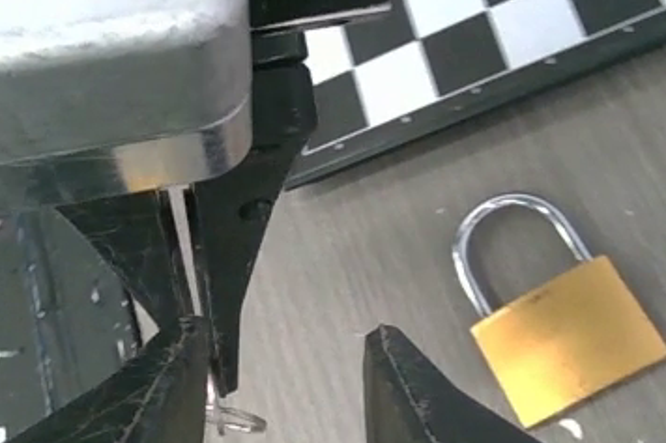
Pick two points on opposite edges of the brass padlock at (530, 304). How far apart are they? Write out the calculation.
Real size ≈ 6.5 cm
Endpoints: (474, 334), (610, 262)
Size in pixels = sqrt((610 - 474)^2 + (334 - 262)^2) = 154 px
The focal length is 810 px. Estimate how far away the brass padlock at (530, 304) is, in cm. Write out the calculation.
Depth = focal length * real size / size in pixels = 810 * 6.5 / 154 = 34.2 cm
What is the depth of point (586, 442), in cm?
33.9
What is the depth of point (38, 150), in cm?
8.4
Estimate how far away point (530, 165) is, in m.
0.381
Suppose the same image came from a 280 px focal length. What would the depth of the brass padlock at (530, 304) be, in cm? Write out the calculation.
Depth = focal length * real size / size in pixels = 280 * 6.5 / 154 = 11.8 cm
